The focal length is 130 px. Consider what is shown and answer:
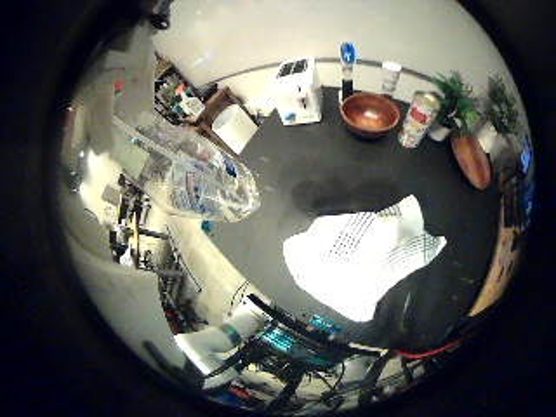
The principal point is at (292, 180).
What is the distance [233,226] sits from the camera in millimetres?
407

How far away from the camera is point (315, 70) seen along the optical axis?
0.404m

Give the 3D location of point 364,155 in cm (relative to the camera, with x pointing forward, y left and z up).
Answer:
(37.7, -21.2, 6.3)

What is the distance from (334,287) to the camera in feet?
0.722

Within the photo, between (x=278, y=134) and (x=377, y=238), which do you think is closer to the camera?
(x=377, y=238)

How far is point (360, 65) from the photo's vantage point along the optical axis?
43.0 centimetres

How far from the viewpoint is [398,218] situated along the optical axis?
22.9cm

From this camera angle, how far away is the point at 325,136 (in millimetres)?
448

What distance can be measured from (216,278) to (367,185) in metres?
1.745

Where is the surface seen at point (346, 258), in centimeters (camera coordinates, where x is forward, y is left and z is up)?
(23.4, -10.6, -17.2)

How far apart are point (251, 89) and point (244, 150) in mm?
717

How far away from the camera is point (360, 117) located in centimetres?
41.4

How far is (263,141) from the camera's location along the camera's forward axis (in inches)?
20.92

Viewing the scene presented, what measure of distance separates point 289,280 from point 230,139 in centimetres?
97.0

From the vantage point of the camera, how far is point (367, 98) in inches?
14.74

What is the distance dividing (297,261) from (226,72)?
132.4 centimetres

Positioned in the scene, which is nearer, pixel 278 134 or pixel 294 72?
pixel 294 72

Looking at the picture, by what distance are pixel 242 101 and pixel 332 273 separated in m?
1.425

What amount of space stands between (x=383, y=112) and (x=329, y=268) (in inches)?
19.35

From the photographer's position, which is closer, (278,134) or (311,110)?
(311,110)

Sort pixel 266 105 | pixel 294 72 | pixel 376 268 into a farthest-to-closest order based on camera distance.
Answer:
pixel 266 105 > pixel 294 72 > pixel 376 268

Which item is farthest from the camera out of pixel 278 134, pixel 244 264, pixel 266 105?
pixel 266 105

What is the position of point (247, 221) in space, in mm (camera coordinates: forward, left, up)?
(399, 158, -150)
